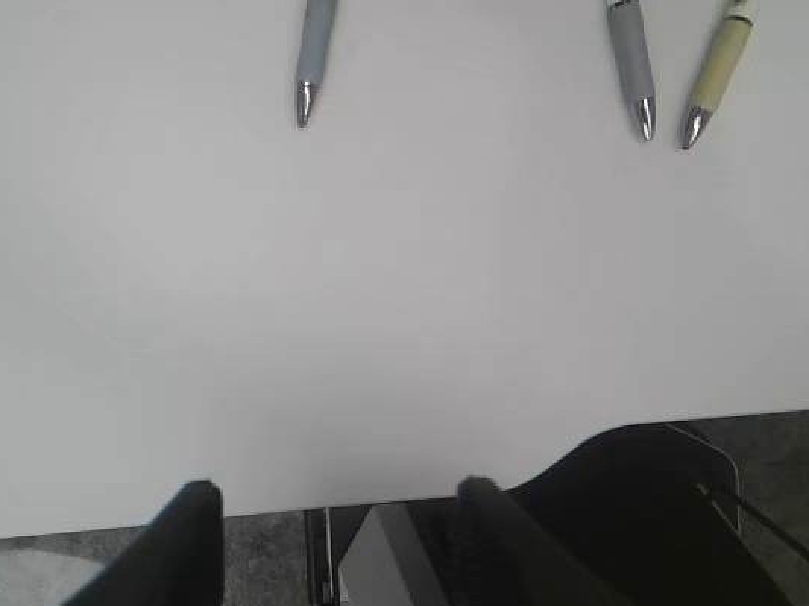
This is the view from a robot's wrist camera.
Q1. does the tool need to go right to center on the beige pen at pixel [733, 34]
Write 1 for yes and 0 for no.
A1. 1

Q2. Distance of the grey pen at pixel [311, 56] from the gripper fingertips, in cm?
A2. The fingertips are 22.7 cm from the grey pen at pixel [311, 56].

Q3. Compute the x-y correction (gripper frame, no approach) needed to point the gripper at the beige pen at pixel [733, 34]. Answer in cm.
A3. Aligning the claw with the beige pen at pixel [733, 34] in the gripper's own frame takes 16.2 cm right and 7.8 cm up.

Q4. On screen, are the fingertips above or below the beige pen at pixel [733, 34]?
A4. The fingertips appear below the beige pen at pixel [733, 34] in the 2D image.

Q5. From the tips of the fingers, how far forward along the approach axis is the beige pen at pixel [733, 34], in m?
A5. 0.229 m in the pointing direction.

